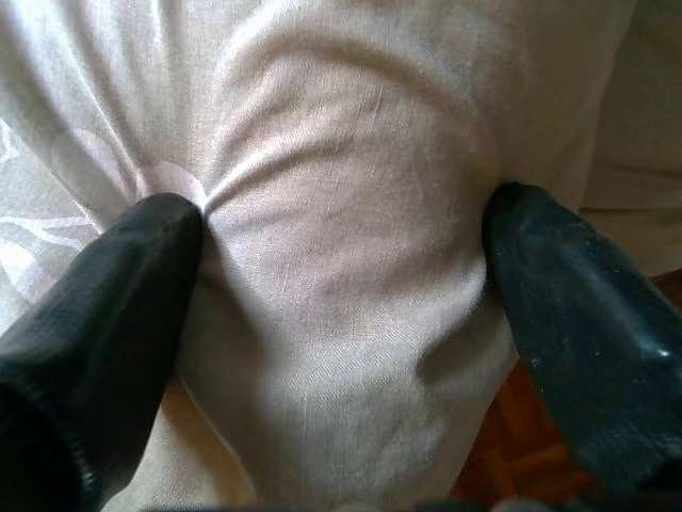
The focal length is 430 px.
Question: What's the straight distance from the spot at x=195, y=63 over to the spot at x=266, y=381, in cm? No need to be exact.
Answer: 6 cm

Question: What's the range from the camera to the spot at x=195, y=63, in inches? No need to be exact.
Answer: 3 in

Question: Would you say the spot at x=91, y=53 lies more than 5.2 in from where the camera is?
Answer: no

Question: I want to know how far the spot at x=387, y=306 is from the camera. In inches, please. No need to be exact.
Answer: 3 in

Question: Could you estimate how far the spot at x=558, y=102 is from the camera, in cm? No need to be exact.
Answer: 9 cm

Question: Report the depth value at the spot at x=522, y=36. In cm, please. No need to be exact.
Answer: 8 cm

